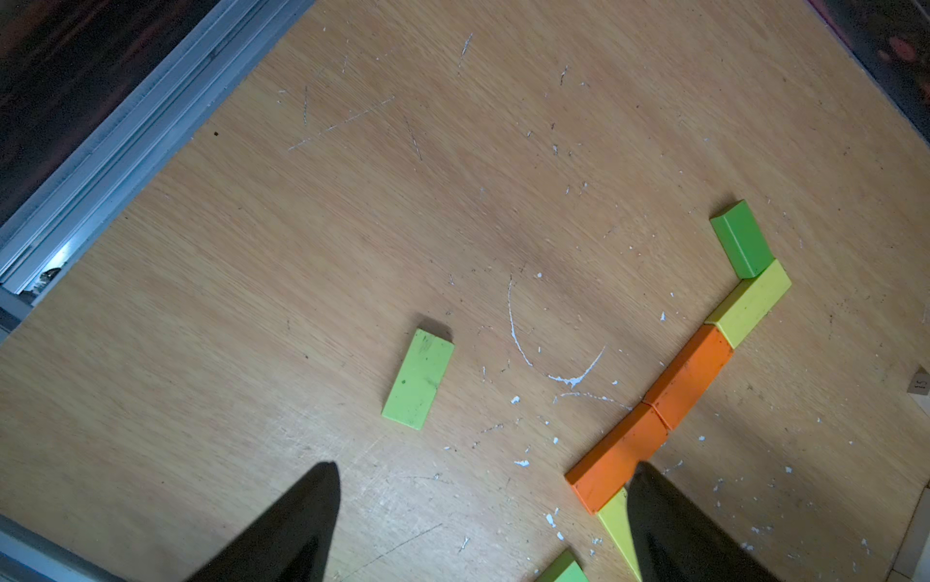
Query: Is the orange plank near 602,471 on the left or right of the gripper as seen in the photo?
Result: Right, I think.
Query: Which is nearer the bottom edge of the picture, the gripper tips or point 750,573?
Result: Point 750,573 is nearer the bottom of the picture than the gripper tips.
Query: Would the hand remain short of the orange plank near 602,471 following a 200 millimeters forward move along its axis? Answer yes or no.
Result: No.
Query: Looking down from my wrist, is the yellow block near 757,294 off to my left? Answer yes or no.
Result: No.
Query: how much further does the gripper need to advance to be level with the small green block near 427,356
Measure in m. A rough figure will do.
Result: Something like 0.13 meters.
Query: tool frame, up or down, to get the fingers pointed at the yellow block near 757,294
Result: Move down.
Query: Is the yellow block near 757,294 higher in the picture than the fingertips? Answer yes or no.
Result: Yes.
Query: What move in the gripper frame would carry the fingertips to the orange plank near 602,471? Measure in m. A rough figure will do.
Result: It's 0.10 meters right, 0.15 meters down and 0.11 meters forward.
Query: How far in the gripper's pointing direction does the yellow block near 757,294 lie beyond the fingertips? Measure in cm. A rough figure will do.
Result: Around 20 centimeters to go.
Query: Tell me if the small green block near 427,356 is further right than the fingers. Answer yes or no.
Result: No.
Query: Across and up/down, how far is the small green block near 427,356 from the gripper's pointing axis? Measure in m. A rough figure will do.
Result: Shift 0.03 meters left and 0.05 meters down.
